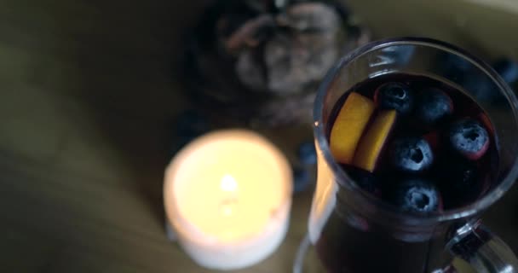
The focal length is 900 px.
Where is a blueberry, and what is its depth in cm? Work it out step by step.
Position in the image: (417, 196)
Edge pixels: (392, 192), (441, 200)
Apparent span = sqrt((441 - 392)**2 + (200 - 192)**2) = 50 px
Actual span ~ 1.6 cm
Distance from the camera = focal length * actual span / apparent span = 900 * 1.6 / 50 = 28.8 cm
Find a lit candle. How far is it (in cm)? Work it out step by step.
Position in the image: (228, 198)
Edge pixels: (225, 268), (232, 130)
Apparent span = sqrt((232 - 225)**2 + (268 - 130)**2) = 138 px
Actual span ~ 6.6 cm
Distance from the camera = focal length * actual span / apparent span = 900 * 6.6 / 138 = 43.0 cm
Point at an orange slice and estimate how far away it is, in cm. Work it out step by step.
Position in the image: (350, 126)
Edge pixels: (336, 160), (362, 95)
Apparent span = sqrt((362 - 336)**2 + (160 - 95)**2) = 70 px
Actual span ~ 2.4 cm
Distance from the camera = focal length * actual span / apparent span = 900 * 2.4 / 70 = 30.9 cm
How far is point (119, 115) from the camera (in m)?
0.468
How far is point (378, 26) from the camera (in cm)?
48.4
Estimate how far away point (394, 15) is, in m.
0.487
